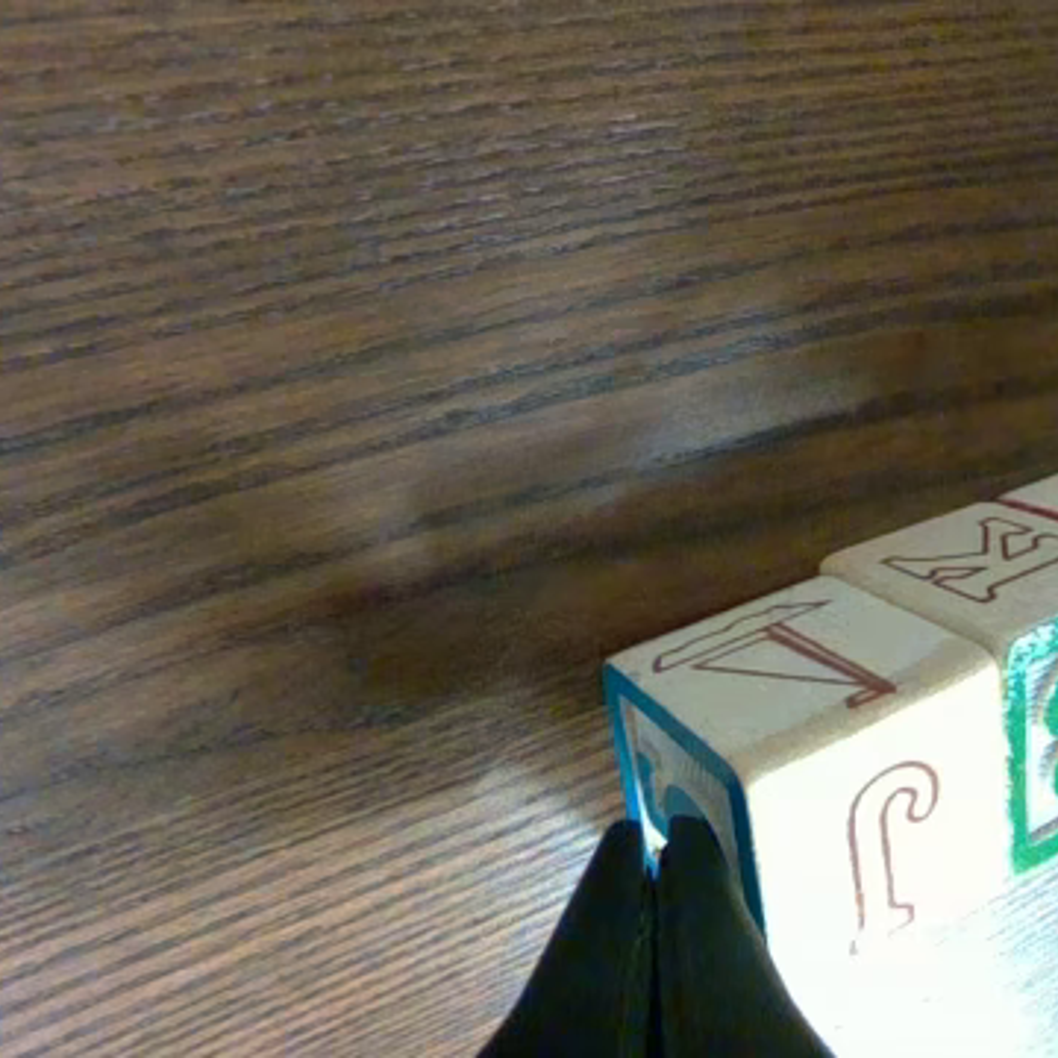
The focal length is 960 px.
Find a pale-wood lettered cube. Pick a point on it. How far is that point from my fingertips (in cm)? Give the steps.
Where the fingertips would meet: at (654, 869), depth ~ 9.5 cm
Pale-wood lettered cube: at (800, 715), depth ~ 9.0 cm
Forward = object depth - fingertip depth = 9.0 - 9.5 = -0.5 cm
Right of the fingertips ~ 1.4 cm
Down from the fingertips ~ -1.7 cm
Straight-line distance = sqrt(forward**2 + right**2 + down**2) = sqrt((-0.5)**2 + 1.4**2 + (-1.7)**2) = 2.3 cm
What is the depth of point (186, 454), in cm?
8.4
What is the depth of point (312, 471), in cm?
8.9
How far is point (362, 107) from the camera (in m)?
0.084
